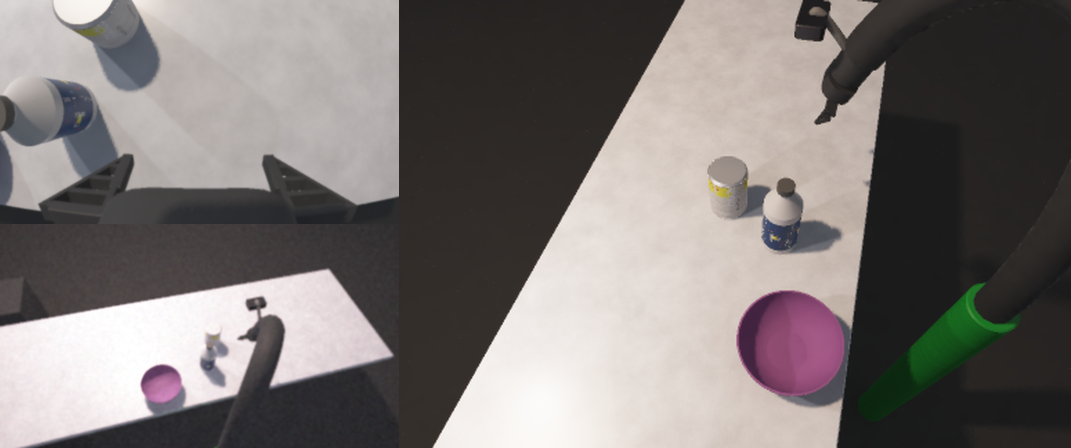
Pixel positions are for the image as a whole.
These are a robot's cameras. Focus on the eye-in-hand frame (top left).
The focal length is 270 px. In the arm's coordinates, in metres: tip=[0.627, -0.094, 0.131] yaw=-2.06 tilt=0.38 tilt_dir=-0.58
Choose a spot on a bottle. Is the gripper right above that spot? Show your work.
Bottle: at (39, 110)
Where the gripper would land: (193, 126)
Gap right in the picture ≈ -0.137 m
Gap up in the picture ≈ 0.026 m
Picture right, in the arm's axes = (cos(yaw), sin(yaw)) = (cos(-2.06), sin(-2.06)) = (-0.470, -0.883)
Picture up, in the arm's axes = (-sin(yaw), cos(yaw)) = (0.883, -0.470)
Move = gap right · picture right + gap up · picture up = -0.137 · (-0.470, -0.883) + 0.026 · (0.883, -0.470) = (0.087, 0.109) m
Goal = tip + move = (0.627, -0.094) + (0.087, 0.109) = (0.714, 0.015) m
Length of the move = √(0.087² + 0.109²) = 0.139 m
Lined up (within 0.02 m)? 0.139 ≥ 0.02, so no
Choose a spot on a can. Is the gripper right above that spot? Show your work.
Can: at (96, 5)
Where the gripper would land: (193, 126)
Gap right in the picture ≈ -0.093 m
Gap up in the picture ≈ 0.124 m
Picture right, in the arm's axes = (cos(yaw), sin(yaw)) = (cos(-2.06), sin(-2.06)) = (-0.470, -0.883)
Picture up, in the arm's axes = (-sin(yaw), cos(yaw)) = (0.883, -0.470)
Move = gap right · picture right + gap up · picture up = -0.093 · (-0.470, -0.883) + 0.124 · (0.883, -0.470) = (0.153, 0.024) m
Goal = tip + move = (0.627, -0.094) + (0.153, 0.024) = (0.780, -0.070) m
Length of the move = √(0.153² + 0.024²) = 0.155 m
Lined up (within 0.02 m)? 0.155 ≥ 0.02, so no
